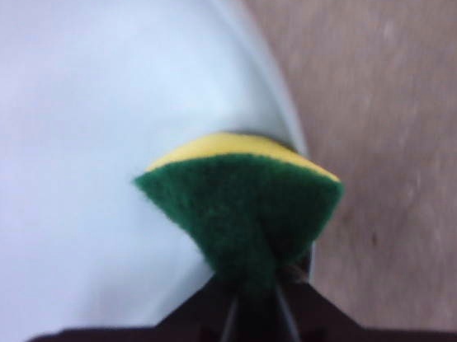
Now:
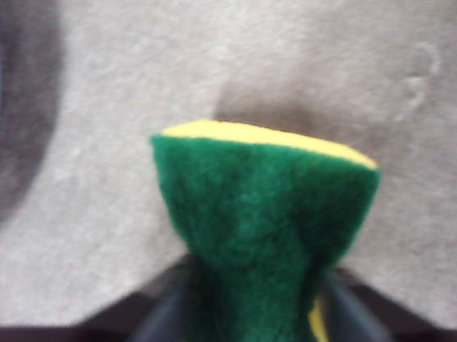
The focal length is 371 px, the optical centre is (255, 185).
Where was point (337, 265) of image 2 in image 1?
on the gripper
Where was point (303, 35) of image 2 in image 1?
[350, 156]
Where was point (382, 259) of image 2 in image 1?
[382, 275]
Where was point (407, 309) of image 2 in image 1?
on the gripper
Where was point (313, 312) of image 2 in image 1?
moved
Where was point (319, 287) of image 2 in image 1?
on the gripper
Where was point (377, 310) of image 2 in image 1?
on the gripper
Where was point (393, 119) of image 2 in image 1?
[390, 203]
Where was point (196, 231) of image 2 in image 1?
moved
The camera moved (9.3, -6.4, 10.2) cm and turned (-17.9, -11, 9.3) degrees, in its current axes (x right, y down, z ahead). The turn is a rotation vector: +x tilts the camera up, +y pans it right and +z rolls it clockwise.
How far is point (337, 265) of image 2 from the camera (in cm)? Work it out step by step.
Match in image 1: it moves with the camera, so can't triangulate
Estimated depth ≈ 14.4 cm
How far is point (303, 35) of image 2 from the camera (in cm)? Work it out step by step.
Match in image 1: (350, 156)
Lens distortion: small
Without the rotation = (350, 156) rotated by (17.9, 11, -9.3) degrees = (426, 1)
Parallax in x = 426 - 303 = 123 px
Pixels from centre = 426 - 255 = 171 px
Depth = (focal length * move right - pixels from centre * move ahead) / parallax = (371 * 9.3 - 171 * 10.2) / 123 = (3450.3 - 1744.2) / 123 = 1706.1 / 123 = 13.9 cm
